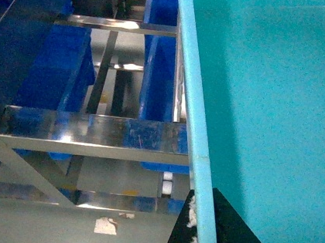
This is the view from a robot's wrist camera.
The point at (23, 0) has a depth from the camera of 0.400 meters.
Along the camera's viewing axis, the point at (222, 52) is 0.193 meters out.
The point at (145, 208) sits 0.705 meters from the camera.
From where the picture was taken, the point at (252, 38) is about 0.196 meters away.
The point at (17, 143) sits 0.343 meters from the camera.
The distance between the camera and the point at (223, 151) comes out to 0.174 meters.
